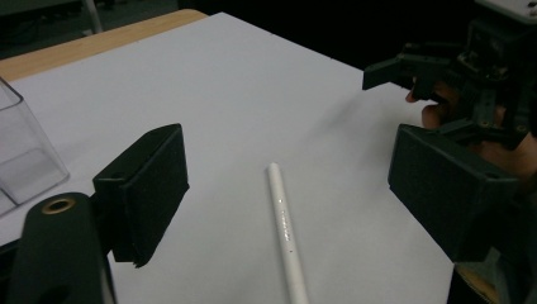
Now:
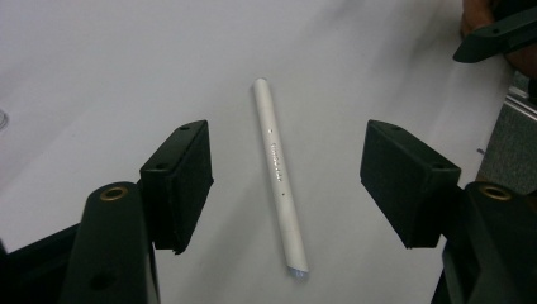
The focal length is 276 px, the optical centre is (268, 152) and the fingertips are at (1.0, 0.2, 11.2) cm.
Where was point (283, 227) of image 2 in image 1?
[289, 280]
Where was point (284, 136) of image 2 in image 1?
[291, 207]
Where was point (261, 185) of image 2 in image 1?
[271, 245]
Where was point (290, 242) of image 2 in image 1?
[296, 295]
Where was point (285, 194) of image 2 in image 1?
[293, 251]
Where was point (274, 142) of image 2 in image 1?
[283, 209]
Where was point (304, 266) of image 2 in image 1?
out of view
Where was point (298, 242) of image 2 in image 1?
[303, 295]
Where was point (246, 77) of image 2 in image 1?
[260, 162]
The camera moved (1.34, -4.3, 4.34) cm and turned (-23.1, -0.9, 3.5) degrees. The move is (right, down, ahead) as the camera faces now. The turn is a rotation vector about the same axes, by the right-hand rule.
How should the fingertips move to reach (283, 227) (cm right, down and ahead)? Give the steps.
In image 1: (289, 280)
Lens distortion: small
Without the rotation = (289, 280) rotated by (23.1, 0.9, -3.5) degrees = (295, 159)
Parallax in y = 159 - 227 = -68 px
Pixels from centre = 159 - 152 = 7 px
Depth = (focal length × move down - pixels from centre × move ahead) / parallax = (276 × (-4.3) - 7 × 4.34) / (-68) = (-1186.8 - 30.38) / (-68) = -1217.18 / (-68) = 17.9 cm
Right of the camera = (x - centre x) × depth / focal length = (283 - 268) × 17.9 / 276 = 1.0 cm
Down from the camera = (y - centre y) × depth / focal length = (227 - 152) × 17.9 / 276 = 4.9 cm
From the fingertips = (right, down, depth) - fingertips = (1.0, 4.9, 17.9) - (1.0, 0.2, 11.2) = (0.0, 4.7, 6.7) cm
Between the fingers? no
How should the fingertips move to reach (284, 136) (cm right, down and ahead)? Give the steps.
In image 1: (291, 207)
Lens distortion: small
Without the rotation = (291, 207) rotated by (23.1, 0.9, -3.5) degrees = (295, 93)
Parallax in y = 93 - 136 = -43 px
Pixels from centre = 93 - 152 = -59 px
Depth = (focal length × move down - pixels from centre × move ahead) / parallax = (276 × (-4.3) - (-59) × 4.34) / (-43) = (-1186.8 - (-256.06)) / (-43) = -930.74 / (-43) = 21.6 cm
Right of the camera = (x - centre x) × depth / focal length = (284 - 268) × 21.6 / 276 = 1.3 cm
Down from the camera = (y - centre y) × depth / focal length = (136 - 152) × 21.6 / 276 = -1.3 cm
From the fingertips = (right, down, depth) - fingertips = (1.3, -1.3, 21.6) - (1.0, 0.2, 11.2) = (0.3, -1.5, 10.4) cm
Between the fingers? no
